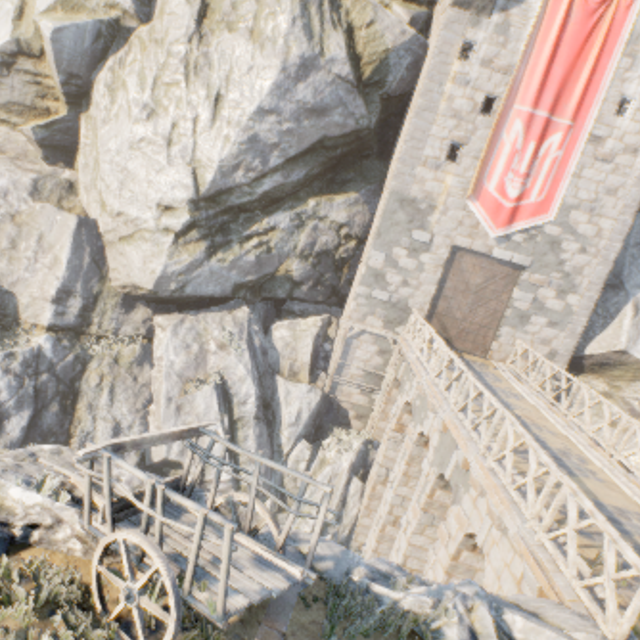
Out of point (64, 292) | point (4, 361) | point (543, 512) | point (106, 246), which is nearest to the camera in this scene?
point (543, 512)

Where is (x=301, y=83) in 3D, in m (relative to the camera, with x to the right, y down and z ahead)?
(-0.86, -8.88, 24.30)

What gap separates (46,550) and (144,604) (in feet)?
6.07

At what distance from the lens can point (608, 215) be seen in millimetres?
25245

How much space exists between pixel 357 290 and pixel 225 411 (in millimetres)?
7270

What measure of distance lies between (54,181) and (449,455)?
20818mm

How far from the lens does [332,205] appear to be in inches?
1026

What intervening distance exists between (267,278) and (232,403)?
5.56 metres

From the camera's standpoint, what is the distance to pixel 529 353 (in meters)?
23.8

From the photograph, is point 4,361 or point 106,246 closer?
point 4,361

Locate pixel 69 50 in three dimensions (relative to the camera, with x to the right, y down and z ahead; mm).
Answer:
(-10662, -11297, 25810)

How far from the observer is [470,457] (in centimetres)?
1423

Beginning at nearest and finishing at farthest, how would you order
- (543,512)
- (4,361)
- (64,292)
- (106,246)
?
1. (543,512)
2. (4,361)
3. (64,292)
4. (106,246)

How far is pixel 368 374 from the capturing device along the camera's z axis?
2627 cm

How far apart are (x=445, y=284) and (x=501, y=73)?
306 inches

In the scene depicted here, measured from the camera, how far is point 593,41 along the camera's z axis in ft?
78.7

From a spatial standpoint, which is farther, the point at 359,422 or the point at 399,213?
the point at 359,422

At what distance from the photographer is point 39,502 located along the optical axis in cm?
641

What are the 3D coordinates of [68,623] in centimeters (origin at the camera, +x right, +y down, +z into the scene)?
(-236, 286, 527)

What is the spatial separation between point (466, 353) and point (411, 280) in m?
3.84

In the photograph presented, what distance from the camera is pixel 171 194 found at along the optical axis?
2399 cm

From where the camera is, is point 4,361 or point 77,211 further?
point 77,211

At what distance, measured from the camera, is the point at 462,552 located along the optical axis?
14063 mm
